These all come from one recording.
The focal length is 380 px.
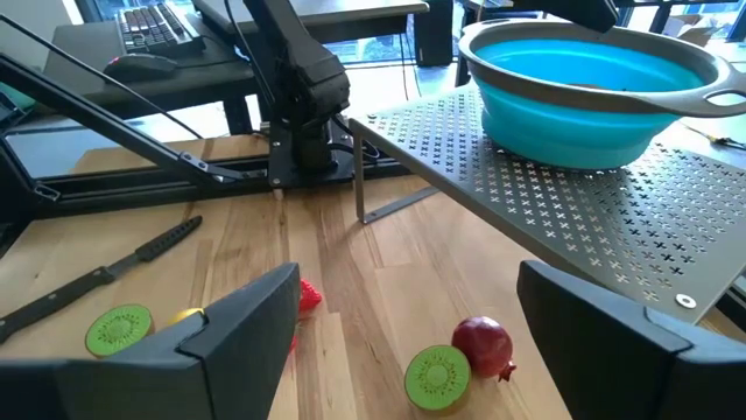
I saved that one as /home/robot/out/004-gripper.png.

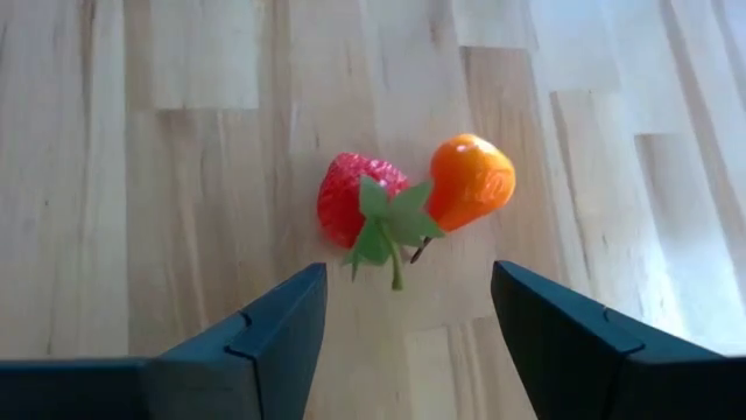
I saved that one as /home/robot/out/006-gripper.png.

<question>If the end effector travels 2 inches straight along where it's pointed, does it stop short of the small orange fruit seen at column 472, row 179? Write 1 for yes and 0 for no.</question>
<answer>0</answer>
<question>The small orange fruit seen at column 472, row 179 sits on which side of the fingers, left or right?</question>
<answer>Right.</answer>
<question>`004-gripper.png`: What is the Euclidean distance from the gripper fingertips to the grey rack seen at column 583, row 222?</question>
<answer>7.8 inches.</answer>
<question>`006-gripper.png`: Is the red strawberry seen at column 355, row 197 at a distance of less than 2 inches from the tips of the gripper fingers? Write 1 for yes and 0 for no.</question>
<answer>1</answer>
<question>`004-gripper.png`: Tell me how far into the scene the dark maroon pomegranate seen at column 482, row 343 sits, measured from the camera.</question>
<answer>11.6 inches.</answer>
